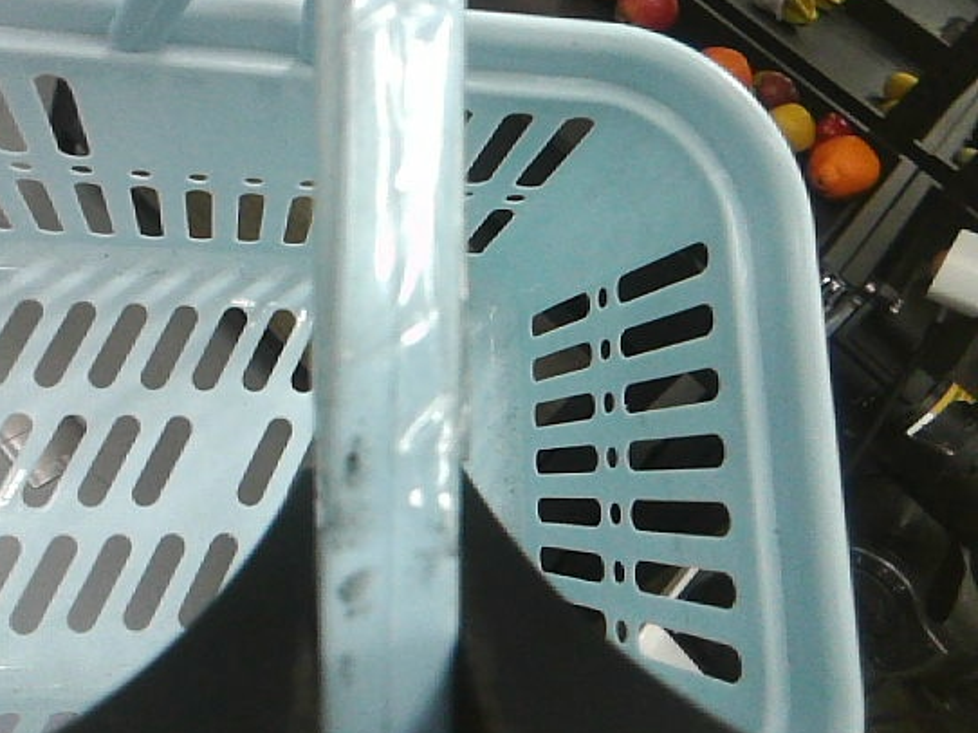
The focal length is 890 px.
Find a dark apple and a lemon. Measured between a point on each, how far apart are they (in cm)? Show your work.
Dark apple: pixel (646, 4), depth ≈ 138.5 cm
Lemon: pixel (800, 121), depth ≈ 128.8 cm
Gap in the image plane ≈ 27.7 cm
Depth gap = 138.5 − 128.8 = 9.7 cm
Total distance = √(gap in the image plane² + depth gap²) = √(27.7² + 9.7²) = 29.3 cm
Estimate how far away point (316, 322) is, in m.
0.089
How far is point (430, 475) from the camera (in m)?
0.083
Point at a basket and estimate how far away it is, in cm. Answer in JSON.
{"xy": [69, 320], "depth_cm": 32.1}
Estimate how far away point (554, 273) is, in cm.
30.0
